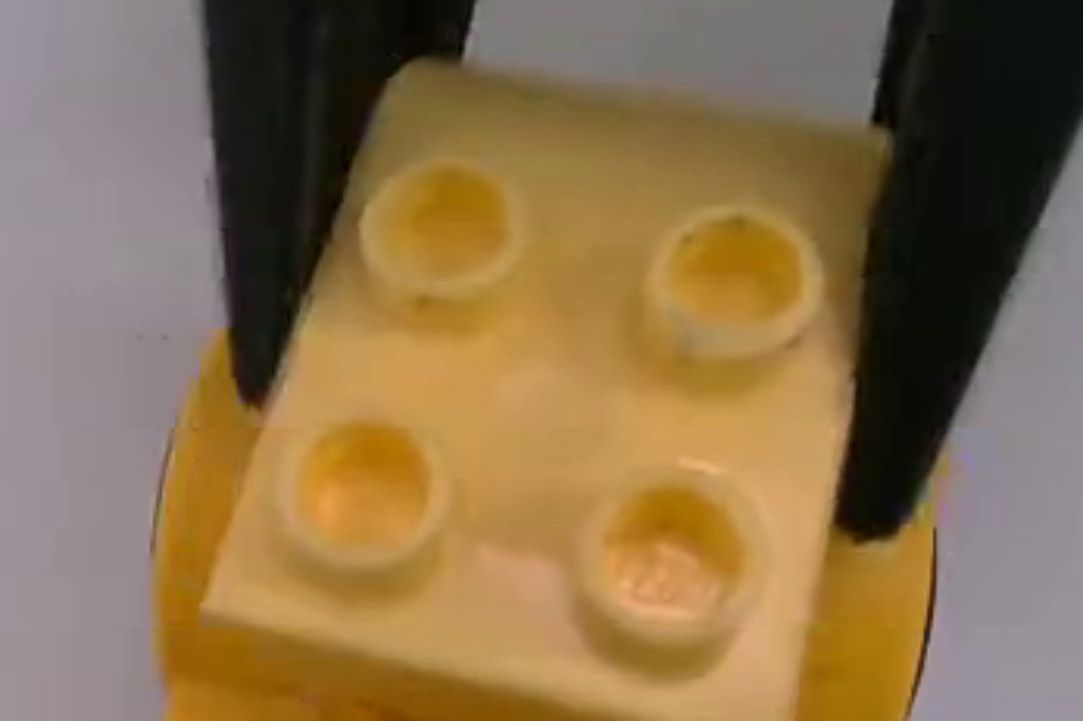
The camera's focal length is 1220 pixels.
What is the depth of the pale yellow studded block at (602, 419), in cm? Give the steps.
True size ≈ 3.3 cm
Edge pixels: (287, 358), (838, 466)
Size in pixels = sqrt((838 - 287)^2 + (466 - 358)^2) = 561 px
Distance from the camera = focal length * true size / size in pixels = 1220 * 3.3 / 561 = 7.2 cm
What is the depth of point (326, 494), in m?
0.07
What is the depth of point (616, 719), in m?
0.07
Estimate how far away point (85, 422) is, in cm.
12.6
